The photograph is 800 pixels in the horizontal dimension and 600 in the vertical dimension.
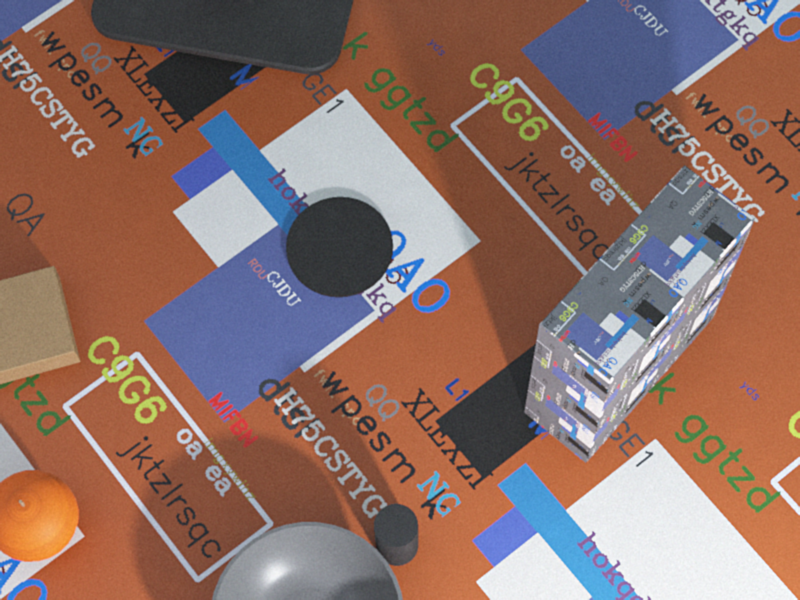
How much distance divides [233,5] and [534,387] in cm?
44.8

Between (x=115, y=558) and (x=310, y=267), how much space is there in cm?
28.1

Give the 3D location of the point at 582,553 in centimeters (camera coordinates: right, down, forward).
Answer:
(14.1, 19.5, 139.8)

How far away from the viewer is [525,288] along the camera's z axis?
147.7cm

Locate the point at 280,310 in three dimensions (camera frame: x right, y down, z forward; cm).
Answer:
(-9.7, 0.9, 147.3)

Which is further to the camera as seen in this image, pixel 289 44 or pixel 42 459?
pixel 289 44

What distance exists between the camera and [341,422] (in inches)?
56.63

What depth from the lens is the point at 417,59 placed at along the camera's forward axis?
155.5 cm

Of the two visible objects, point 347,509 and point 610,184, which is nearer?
point 347,509

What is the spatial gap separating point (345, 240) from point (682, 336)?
0.29 m

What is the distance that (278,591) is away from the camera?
4.546 feet

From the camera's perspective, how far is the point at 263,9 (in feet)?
5.13

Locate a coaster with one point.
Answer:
(339,247)

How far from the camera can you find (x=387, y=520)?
4.416 ft

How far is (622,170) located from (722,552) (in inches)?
13.01

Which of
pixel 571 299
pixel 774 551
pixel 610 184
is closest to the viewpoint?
pixel 571 299

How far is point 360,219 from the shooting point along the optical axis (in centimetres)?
149.7

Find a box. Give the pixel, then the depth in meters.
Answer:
(634,312), 1.253 meters

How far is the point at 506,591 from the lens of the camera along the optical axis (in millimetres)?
1388
